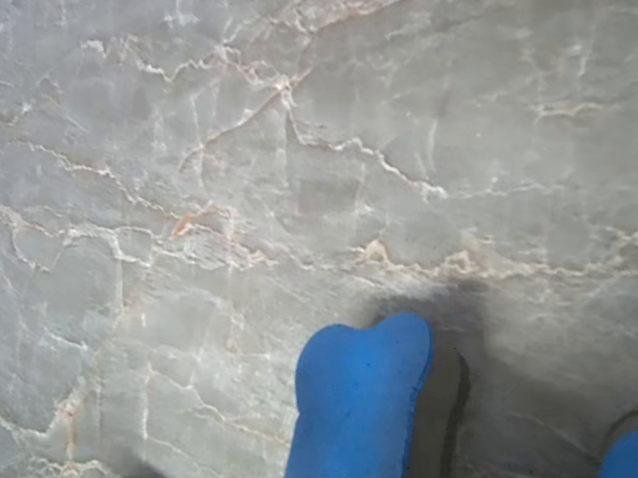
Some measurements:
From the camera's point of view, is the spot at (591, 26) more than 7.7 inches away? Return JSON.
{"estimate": false}
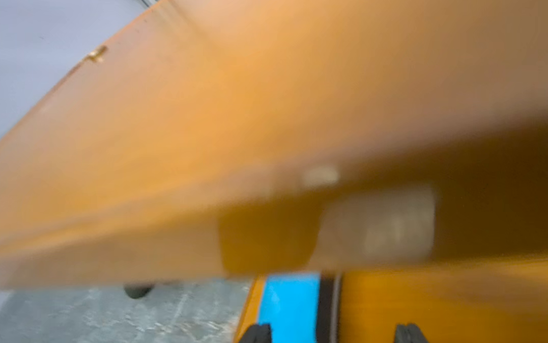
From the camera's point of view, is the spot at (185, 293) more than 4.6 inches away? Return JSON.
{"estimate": true}
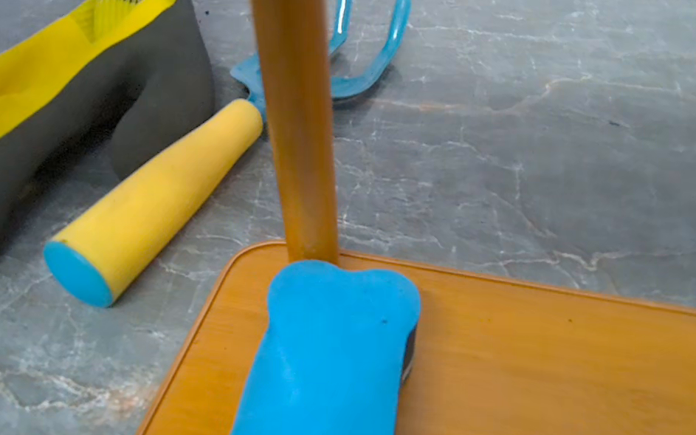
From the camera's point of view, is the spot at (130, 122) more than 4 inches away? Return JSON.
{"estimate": true}
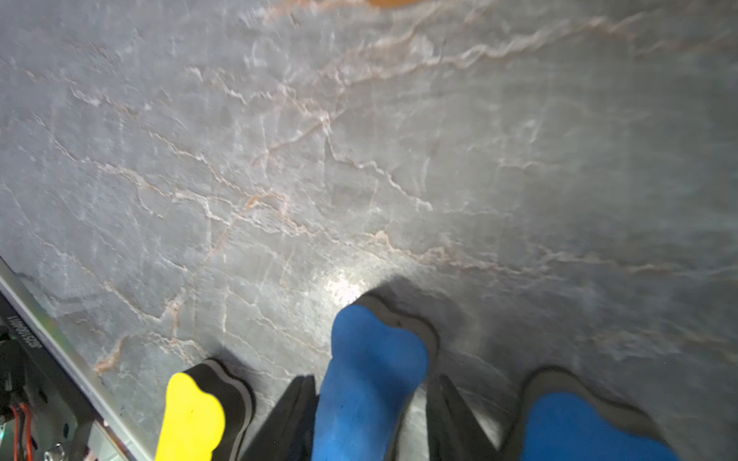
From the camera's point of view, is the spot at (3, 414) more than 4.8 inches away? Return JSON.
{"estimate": true}
